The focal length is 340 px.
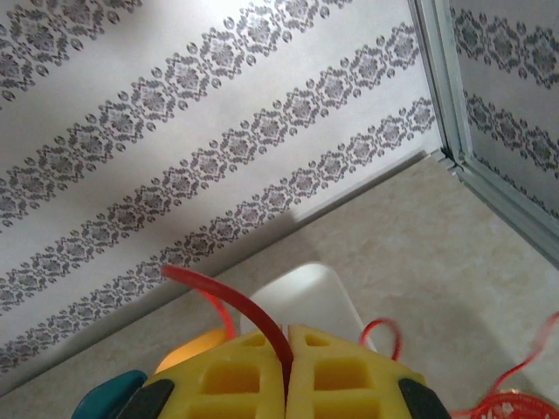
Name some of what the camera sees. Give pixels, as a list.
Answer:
- red cable [229, 298]

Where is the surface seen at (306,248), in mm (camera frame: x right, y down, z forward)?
(49, 64, 633)

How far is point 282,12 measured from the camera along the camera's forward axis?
1.498 feet

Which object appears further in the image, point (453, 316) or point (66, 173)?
point (66, 173)

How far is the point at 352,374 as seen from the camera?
0.071 meters

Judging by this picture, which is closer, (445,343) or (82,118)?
(445,343)

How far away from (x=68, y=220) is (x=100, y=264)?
0.378ft

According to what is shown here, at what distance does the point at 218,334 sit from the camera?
539 mm

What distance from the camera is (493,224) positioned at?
48.8 centimetres

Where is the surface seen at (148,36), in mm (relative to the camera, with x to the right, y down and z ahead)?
(-170, -230, 442)

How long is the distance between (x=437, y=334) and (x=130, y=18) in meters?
0.555

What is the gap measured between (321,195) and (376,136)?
148mm

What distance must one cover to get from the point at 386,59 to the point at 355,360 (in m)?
0.548

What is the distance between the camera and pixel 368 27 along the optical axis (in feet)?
1.611

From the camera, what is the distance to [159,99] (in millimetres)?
495

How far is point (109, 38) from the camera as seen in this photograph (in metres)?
0.435

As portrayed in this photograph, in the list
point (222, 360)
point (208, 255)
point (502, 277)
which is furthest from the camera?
point (208, 255)

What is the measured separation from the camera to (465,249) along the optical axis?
487 mm
